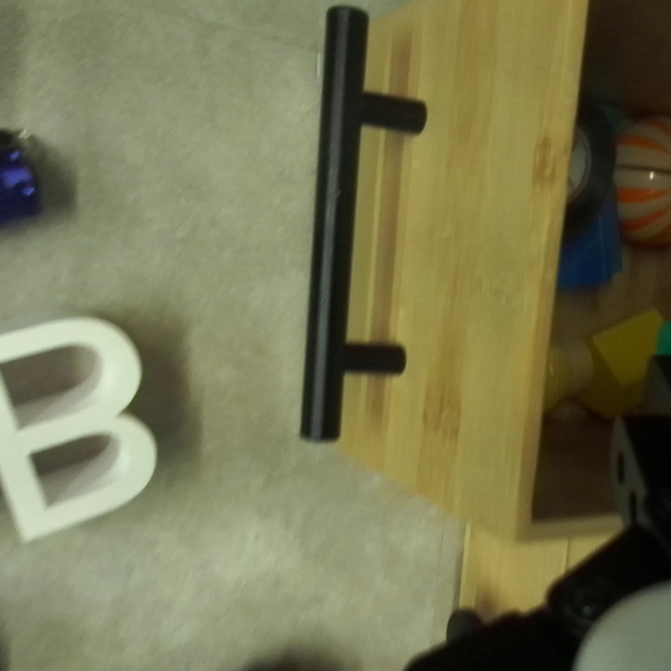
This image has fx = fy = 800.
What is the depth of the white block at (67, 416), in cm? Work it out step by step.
Physical size ≈ 6.5 cm
Edges: (34, 323), (103, 514)
Apparent size = √((103 - 34)² + (514 - 323)²) = 203 px
Depth = focal length · physical size / apparent size = 800 · 6.5 / 203 = 25.6 cm
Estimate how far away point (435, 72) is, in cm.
24.4
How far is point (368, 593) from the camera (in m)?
0.367
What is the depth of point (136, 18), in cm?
28.1
